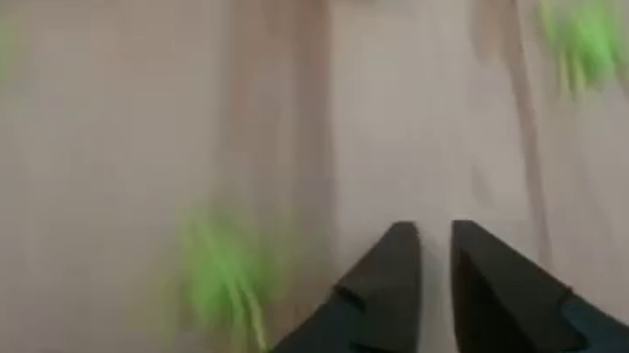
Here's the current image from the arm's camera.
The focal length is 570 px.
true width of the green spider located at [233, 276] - 1.8cm
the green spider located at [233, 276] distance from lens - 11.2cm
